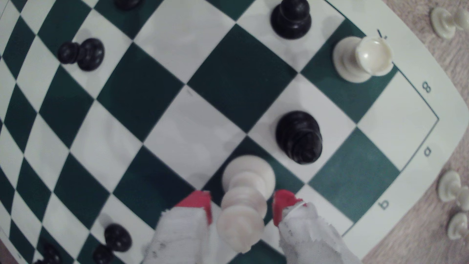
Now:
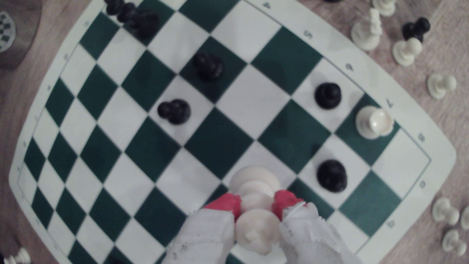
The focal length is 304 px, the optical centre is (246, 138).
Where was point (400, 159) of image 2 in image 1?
[399, 114]
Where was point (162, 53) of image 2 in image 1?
out of view
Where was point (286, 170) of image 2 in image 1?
[230, 126]
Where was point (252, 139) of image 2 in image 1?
[181, 83]
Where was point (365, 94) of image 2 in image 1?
[346, 20]
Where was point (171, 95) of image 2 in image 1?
[83, 34]
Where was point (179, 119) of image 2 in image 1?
[89, 63]
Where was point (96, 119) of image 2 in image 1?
[15, 77]
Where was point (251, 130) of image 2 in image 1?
[180, 70]
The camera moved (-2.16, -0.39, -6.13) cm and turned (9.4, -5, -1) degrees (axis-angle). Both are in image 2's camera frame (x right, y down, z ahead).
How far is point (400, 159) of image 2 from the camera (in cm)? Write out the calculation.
In image 1: (399, 114)
Lens distortion: too large to triangulate
Depth by eye: about 18.5 cm
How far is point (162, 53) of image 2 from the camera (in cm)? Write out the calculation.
In image 1: out of view, so can't triangulate
Depth by eye: about 20.9 cm
